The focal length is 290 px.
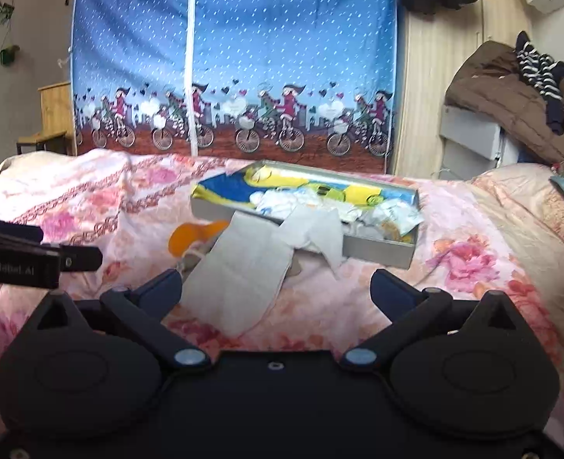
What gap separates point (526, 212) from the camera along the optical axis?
0.440 metres

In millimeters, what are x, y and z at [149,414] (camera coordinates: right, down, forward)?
(-26, 36, 44)

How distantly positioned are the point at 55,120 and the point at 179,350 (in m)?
2.254

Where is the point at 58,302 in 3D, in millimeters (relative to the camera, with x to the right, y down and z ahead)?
(-81, 27, 79)

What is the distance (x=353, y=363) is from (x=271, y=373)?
0.019m

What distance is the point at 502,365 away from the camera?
0.049 meters

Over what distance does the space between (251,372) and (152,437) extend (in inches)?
1.08

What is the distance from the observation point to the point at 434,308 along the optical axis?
8.4cm

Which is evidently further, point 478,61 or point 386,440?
point 478,61

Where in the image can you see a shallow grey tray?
[377, 250]

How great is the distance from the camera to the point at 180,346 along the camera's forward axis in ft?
0.222

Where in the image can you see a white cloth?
(248, 268)

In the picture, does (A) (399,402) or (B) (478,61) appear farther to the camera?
(B) (478,61)

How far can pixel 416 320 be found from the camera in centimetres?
7.8

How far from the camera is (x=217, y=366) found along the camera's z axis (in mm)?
62

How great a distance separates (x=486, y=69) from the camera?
71.9 centimetres

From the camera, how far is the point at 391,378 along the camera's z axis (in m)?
0.053

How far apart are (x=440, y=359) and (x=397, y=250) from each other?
28.2 centimetres

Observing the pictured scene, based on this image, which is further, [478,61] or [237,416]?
[478,61]
